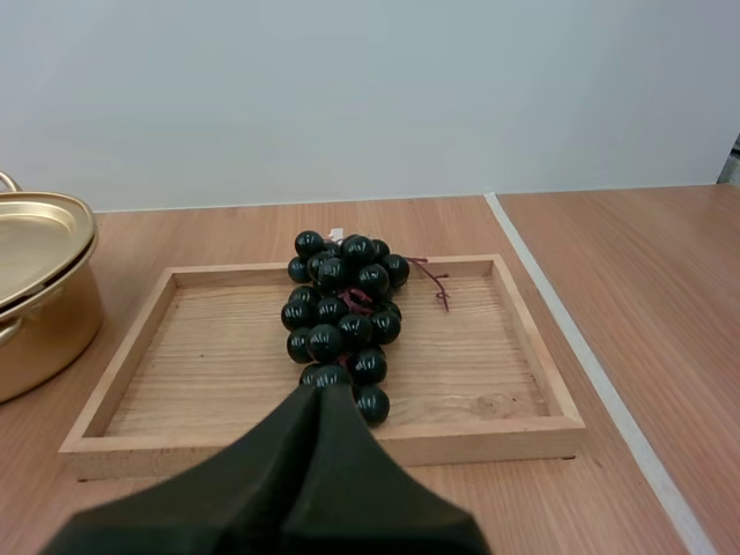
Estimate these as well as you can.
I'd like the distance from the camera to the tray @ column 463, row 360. 280 millimeters
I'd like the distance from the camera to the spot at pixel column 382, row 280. 279 millimeters
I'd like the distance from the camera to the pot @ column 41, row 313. 256 millimeters
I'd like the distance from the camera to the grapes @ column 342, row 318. 256 millimeters
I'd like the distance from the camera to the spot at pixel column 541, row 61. 405 millimeters
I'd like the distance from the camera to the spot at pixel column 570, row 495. 217 millimeters
